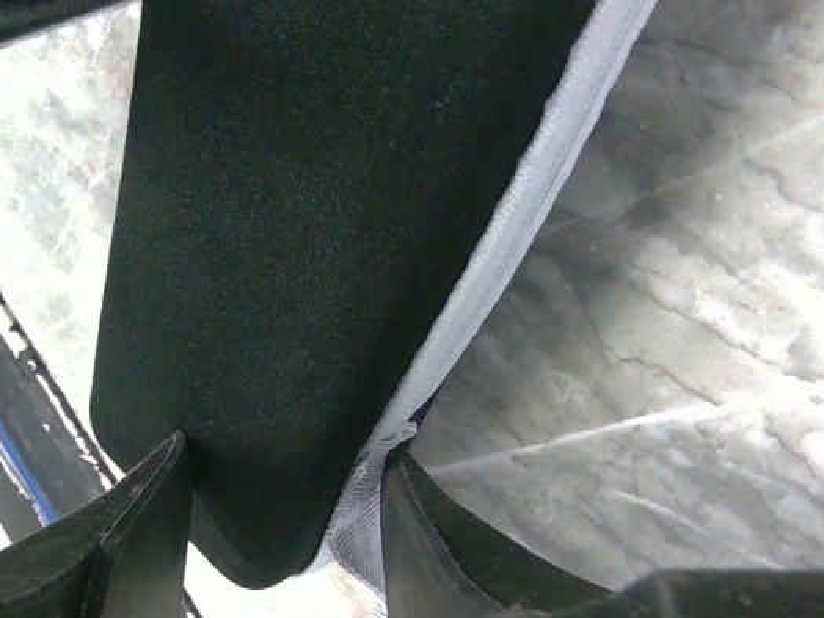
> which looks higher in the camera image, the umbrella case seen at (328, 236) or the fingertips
the umbrella case seen at (328, 236)
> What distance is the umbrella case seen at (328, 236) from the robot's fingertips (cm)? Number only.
6.0
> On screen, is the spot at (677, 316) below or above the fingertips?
above
